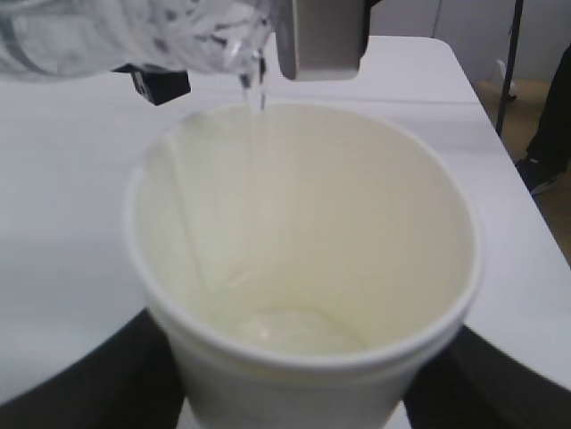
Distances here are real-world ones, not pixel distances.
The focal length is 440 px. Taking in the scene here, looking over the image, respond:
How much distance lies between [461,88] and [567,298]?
0.239m

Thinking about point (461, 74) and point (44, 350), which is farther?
point (461, 74)

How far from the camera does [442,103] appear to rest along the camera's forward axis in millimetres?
391

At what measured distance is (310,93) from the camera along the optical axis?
40.7cm

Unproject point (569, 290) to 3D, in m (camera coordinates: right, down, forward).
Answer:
(0.150, 0.047, 0.233)

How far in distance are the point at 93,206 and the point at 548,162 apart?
1372 millimetres

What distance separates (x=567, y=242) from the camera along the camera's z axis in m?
1.210

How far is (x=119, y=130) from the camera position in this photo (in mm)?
358

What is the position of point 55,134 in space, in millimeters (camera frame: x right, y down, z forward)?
(-183, -52, 352)

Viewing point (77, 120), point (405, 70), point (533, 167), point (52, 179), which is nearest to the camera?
point (52, 179)

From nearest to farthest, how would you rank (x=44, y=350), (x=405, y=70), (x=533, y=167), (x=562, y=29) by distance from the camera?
(x=44, y=350), (x=405, y=70), (x=533, y=167), (x=562, y=29)

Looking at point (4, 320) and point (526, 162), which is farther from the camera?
point (526, 162)

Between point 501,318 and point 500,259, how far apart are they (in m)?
0.042

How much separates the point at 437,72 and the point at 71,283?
37.3 cm

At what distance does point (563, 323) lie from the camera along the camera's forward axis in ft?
0.715

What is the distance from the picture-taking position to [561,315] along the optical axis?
0.221m

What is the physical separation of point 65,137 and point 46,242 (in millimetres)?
121

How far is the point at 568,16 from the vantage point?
167.3cm

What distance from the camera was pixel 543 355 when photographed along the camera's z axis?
0.204m

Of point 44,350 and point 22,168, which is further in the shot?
point 22,168

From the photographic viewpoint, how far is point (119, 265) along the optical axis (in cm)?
24.6

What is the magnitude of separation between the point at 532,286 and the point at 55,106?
0.386 metres

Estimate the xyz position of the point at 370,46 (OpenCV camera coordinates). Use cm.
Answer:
(9.5, -17.1, 49.1)
